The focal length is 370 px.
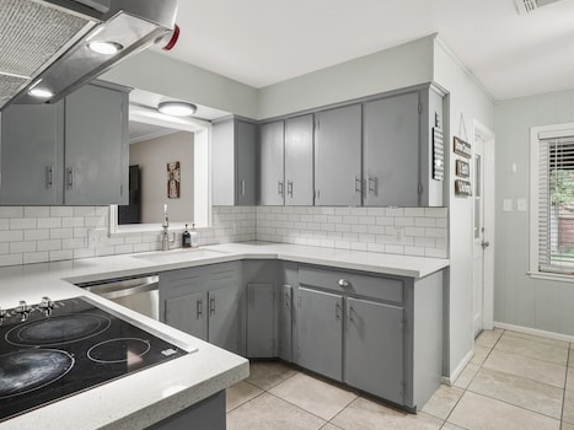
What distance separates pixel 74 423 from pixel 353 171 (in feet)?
8.96

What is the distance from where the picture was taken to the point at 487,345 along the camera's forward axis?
3.90 m

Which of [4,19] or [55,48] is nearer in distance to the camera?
[4,19]

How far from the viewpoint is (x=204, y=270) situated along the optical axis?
2.78 meters

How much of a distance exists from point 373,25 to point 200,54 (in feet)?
4.41

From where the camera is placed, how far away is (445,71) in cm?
289

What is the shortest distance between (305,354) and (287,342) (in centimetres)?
20

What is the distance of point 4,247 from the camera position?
7.35 ft

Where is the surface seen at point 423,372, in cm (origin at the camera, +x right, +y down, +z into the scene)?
(91, 107, 268)

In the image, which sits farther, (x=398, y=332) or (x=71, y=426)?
(x=398, y=332)

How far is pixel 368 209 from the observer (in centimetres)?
342

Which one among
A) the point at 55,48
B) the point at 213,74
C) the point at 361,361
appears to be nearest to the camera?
the point at 55,48

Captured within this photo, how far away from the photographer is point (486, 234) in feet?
14.1

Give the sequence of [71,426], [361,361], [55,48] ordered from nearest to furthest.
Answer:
[71,426] < [55,48] < [361,361]

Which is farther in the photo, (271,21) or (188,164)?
(188,164)

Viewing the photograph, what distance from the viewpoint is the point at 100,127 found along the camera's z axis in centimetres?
244

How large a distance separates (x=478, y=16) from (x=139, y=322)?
8.76ft

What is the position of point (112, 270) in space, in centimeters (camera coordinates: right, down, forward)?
(-108, 34, 219)

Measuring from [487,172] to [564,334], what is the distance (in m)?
1.79

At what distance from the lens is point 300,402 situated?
2645mm

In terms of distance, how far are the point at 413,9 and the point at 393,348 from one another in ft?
7.18

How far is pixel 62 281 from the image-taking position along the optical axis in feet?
6.29

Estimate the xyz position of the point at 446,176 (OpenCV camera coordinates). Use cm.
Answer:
(121, -30, 298)
